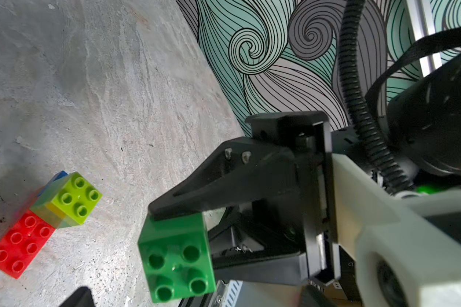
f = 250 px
Prompt: In the real world, how wide is the green brick seen at <176, 262> (centimeters)? Round it. Leave out the unit.
Response: 3

Prompt: The green brick seen at <176, 262> is how far from the camera (centimeters)? Round it. Leave out the unit.
Response: 12

